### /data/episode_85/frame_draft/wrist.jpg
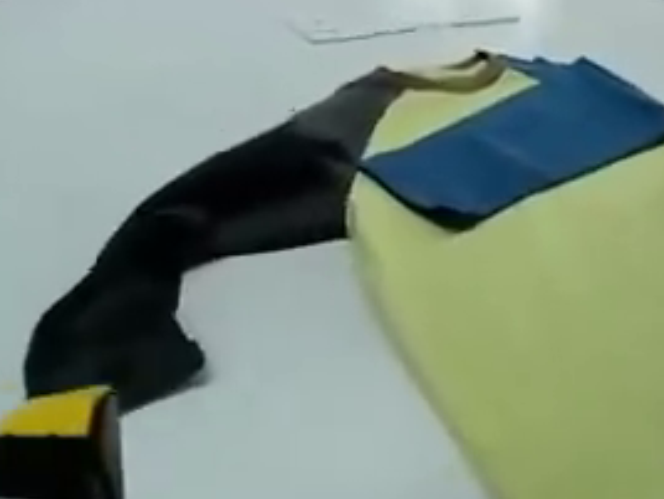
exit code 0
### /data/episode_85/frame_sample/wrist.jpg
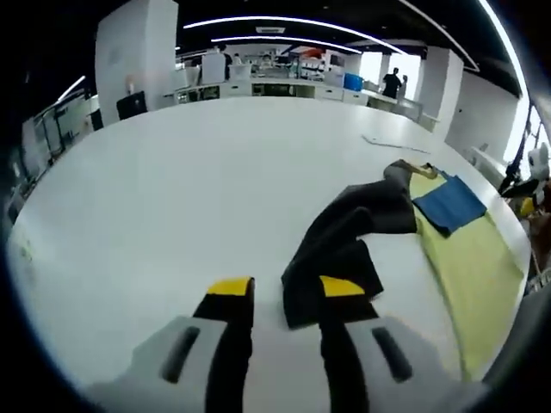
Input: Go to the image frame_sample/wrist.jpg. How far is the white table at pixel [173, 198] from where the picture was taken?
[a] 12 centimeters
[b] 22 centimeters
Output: b
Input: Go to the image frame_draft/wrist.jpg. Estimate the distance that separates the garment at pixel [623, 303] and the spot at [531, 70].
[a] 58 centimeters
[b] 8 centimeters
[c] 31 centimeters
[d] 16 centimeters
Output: c
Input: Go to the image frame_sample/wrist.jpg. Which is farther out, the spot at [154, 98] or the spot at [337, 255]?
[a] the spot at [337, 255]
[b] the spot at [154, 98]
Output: b
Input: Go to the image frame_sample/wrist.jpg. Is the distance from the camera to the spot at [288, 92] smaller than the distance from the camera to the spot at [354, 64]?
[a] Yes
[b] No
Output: a
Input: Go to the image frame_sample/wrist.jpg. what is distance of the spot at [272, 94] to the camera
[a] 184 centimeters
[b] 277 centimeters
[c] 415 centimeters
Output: b
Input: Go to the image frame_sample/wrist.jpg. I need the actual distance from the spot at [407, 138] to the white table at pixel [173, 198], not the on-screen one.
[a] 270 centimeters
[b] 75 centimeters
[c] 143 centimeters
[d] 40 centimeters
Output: b
